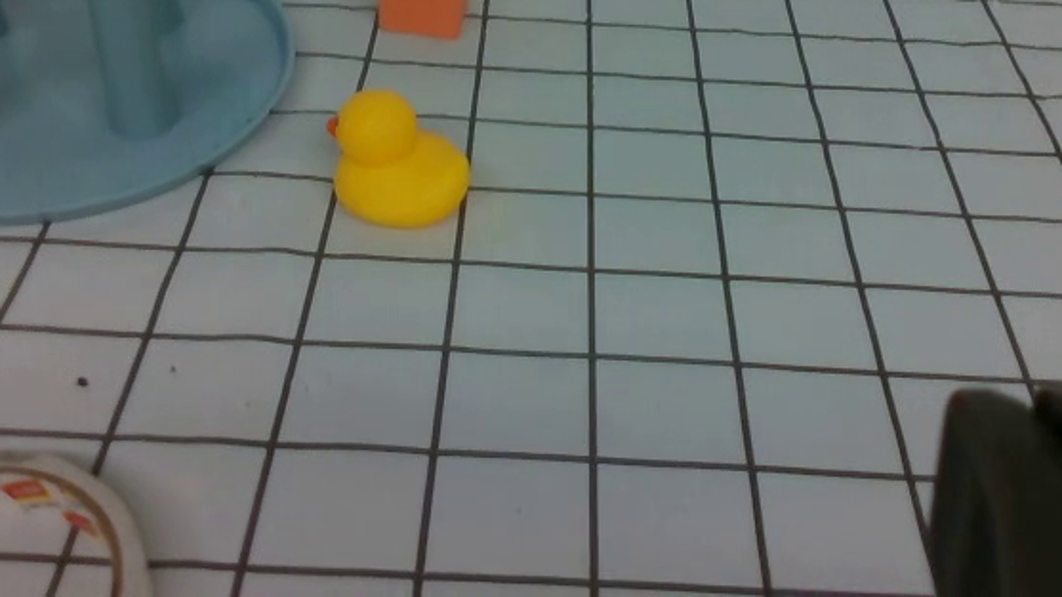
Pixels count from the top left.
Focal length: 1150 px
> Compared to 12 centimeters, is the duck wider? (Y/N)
N
